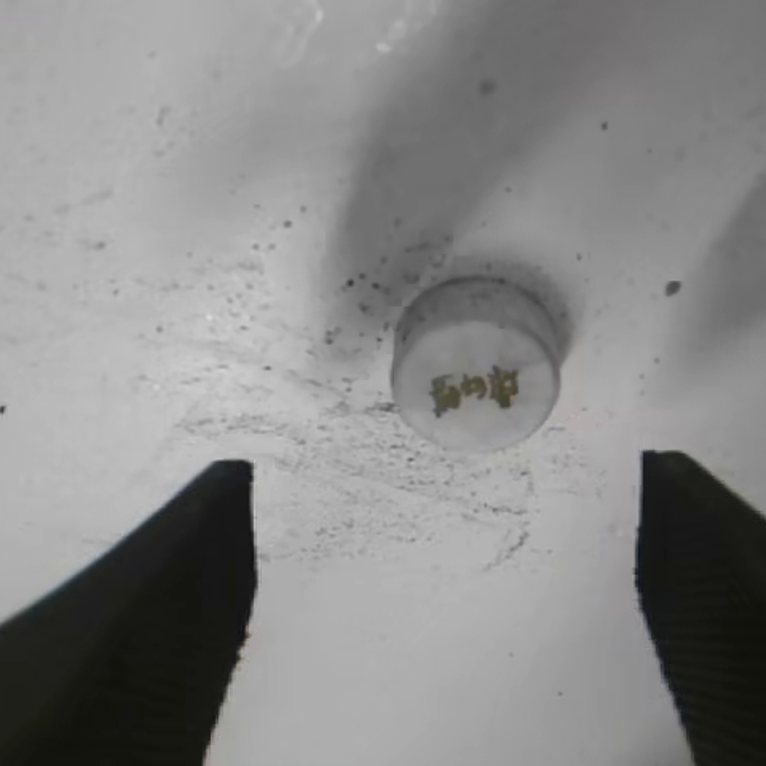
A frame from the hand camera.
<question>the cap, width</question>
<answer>About 2.7 cm, judging by the image.</answer>
